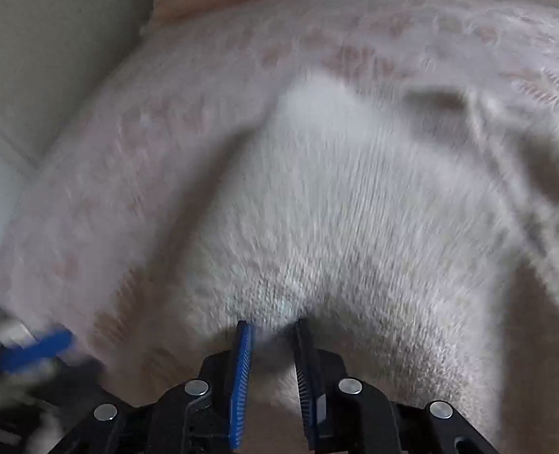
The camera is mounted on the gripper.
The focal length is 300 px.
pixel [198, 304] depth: 13 cm.
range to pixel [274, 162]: 16 cm.
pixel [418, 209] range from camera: 13 cm.
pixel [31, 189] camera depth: 54 cm.
